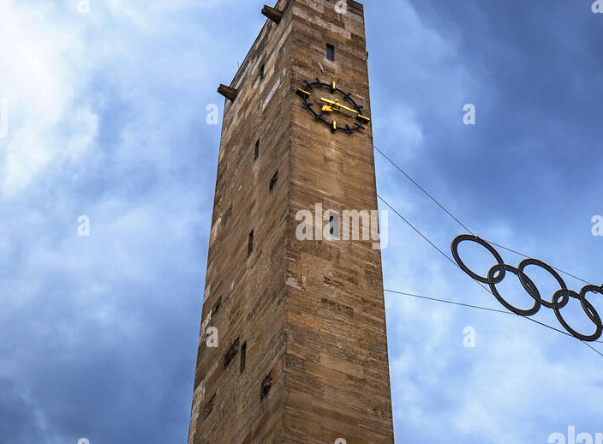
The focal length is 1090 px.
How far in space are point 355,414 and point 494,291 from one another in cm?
591

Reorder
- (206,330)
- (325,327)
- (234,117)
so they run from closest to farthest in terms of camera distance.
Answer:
1. (325,327)
2. (206,330)
3. (234,117)

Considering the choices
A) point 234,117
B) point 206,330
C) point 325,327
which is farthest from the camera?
point 234,117

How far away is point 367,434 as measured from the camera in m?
20.3

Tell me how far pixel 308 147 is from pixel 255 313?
14.6 ft

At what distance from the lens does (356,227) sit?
24.3 metres

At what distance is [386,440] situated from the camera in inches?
805

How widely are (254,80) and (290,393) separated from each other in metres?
13.0

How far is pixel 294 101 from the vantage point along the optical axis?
87.0 ft

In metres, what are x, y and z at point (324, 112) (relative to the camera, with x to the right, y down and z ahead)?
(0.56, -2.67, 26.72)

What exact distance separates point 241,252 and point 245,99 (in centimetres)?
665

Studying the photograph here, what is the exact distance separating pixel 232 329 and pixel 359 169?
4816 mm

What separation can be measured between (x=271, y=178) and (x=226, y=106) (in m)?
8.58

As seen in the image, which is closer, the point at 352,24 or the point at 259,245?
the point at 259,245

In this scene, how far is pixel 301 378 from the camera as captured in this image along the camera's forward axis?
2041 cm

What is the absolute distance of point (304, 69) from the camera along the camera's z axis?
91.5 feet

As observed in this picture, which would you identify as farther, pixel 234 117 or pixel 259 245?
pixel 234 117

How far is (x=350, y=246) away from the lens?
23.7 m

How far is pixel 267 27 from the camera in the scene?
105 ft

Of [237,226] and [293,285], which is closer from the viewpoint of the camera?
[293,285]

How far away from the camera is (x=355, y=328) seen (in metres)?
22.1

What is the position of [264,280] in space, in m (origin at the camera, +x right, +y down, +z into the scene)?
(-0.80, 1.26, 23.44)

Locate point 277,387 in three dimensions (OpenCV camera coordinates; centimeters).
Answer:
(-46, 310, 2039)
